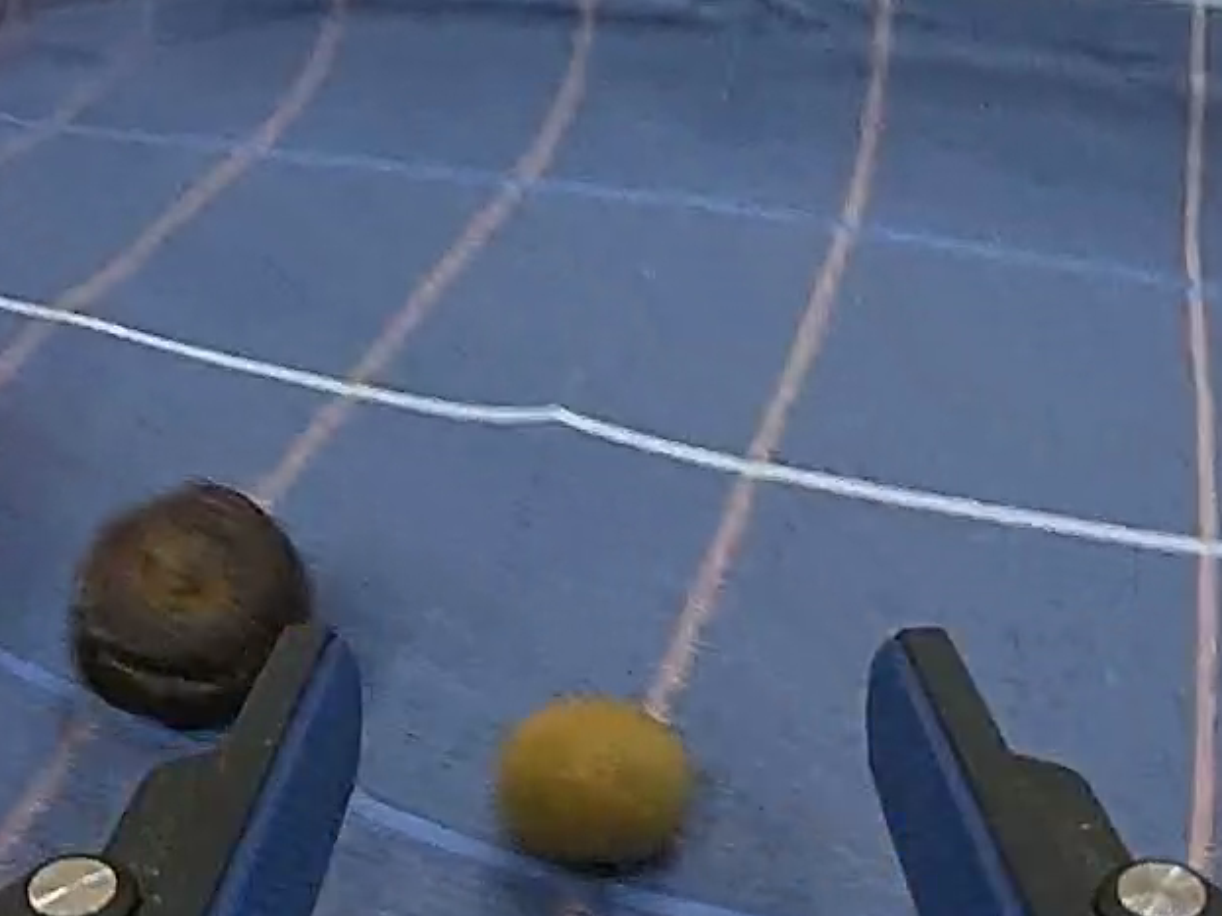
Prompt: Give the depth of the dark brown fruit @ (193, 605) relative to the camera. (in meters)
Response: Approximately 0.182 meters.

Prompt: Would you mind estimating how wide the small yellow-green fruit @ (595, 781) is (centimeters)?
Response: I'd say 2.8 centimeters.

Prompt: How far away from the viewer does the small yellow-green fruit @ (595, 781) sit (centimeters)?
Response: Depth: 15.5 centimeters.

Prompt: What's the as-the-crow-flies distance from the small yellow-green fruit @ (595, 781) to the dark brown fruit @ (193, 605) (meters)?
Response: Looks like 0.072 meters.

